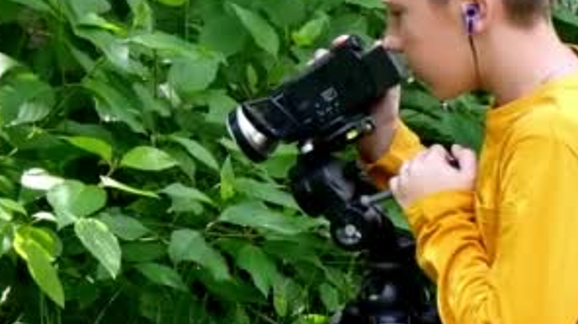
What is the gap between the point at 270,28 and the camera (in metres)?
4.68

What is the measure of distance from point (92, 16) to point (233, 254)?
72cm

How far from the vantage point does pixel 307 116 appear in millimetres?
2996

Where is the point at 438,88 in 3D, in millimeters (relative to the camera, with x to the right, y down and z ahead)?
(219, -107, 2996)

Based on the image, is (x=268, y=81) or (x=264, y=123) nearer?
(x=264, y=123)

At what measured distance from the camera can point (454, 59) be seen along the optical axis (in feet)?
9.71

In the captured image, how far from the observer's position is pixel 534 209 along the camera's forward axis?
2791 mm

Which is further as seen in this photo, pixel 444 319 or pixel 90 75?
pixel 90 75

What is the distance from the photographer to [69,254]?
4.66 metres

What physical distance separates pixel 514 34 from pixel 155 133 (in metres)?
1.70

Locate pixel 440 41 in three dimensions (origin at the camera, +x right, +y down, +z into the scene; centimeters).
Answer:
(22, -17, 296)

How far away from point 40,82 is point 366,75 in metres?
1.60

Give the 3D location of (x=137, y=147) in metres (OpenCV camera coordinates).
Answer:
(-0.33, -0.03, 4.43)

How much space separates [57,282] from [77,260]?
505 mm

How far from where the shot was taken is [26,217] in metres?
4.39

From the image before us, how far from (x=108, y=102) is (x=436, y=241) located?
1657mm

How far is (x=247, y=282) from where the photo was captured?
192 inches

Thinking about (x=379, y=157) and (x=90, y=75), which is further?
(x=90, y=75)

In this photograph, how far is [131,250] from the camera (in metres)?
4.61

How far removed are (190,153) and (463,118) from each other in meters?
0.96

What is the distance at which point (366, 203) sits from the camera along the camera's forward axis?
9.82 feet
